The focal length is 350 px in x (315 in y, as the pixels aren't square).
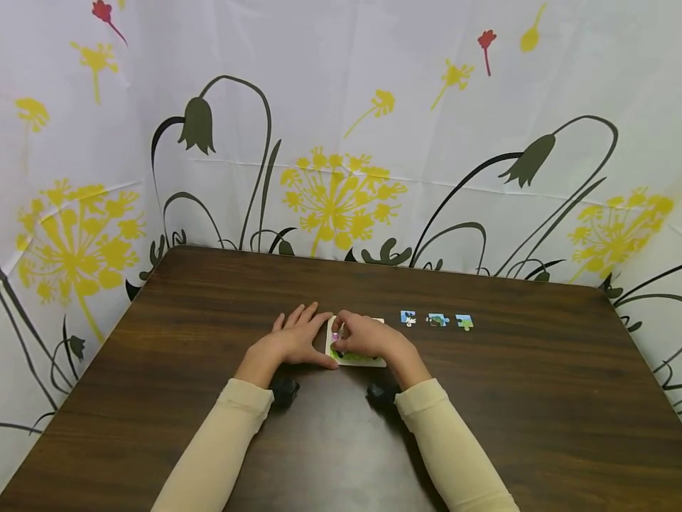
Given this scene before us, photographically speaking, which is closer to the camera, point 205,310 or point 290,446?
point 290,446

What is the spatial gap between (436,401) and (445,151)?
18.43 inches

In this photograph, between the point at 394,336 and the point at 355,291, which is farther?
the point at 355,291

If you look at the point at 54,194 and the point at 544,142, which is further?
the point at 544,142

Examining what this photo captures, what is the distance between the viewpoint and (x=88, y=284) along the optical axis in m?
0.618

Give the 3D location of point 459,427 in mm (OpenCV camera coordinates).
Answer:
(159, 254, 461)

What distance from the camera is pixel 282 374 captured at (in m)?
0.569

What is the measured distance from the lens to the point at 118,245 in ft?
2.088

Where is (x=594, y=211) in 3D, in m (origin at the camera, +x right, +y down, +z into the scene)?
(0.512, -0.100, 0.694)

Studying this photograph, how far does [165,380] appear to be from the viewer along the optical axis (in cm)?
57.7

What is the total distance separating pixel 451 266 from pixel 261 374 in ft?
1.706

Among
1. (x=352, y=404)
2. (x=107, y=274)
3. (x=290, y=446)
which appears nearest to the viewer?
(x=290, y=446)

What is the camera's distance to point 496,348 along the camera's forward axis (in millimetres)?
672

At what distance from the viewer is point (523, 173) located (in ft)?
2.142

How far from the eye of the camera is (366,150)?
0.645 metres

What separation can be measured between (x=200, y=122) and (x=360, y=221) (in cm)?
36.5

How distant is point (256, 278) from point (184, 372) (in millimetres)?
246

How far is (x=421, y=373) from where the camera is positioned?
514 millimetres

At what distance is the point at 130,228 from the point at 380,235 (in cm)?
49.2

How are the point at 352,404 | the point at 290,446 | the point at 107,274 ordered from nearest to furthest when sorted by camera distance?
the point at 290,446
the point at 352,404
the point at 107,274

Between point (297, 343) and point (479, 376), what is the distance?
33.6 centimetres

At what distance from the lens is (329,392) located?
58.3 cm

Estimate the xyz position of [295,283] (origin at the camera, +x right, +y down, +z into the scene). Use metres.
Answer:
(-0.098, 0.065, 0.754)
